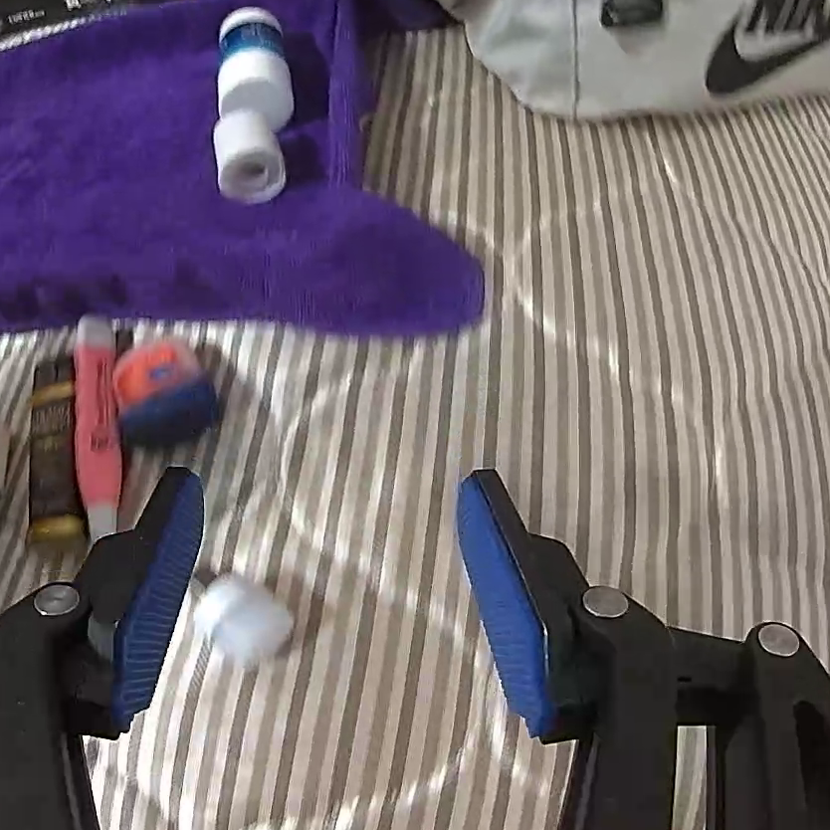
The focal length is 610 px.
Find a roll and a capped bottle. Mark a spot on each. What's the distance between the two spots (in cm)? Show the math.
Roll: pixel (250, 157), depth ≈ 24.6 cm
Capped bottle: pixel (255, 73), depth ≈ 26.4 cm
Difference in the image plane ≈ 4.7 cm
Depth difference = 26.4 - 24.6 = 1.8 cm
Total distance = √(difference in the image plane² + depth difference²) = √(4.7² + 1.8²) = 5.0 cm
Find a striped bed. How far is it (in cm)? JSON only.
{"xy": [718, 346], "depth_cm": 19.9}
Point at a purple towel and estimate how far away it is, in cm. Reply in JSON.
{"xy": [120, 207], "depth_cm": 27.9}
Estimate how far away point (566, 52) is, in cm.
23.2
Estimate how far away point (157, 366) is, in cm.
21.0
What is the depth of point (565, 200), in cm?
24.7
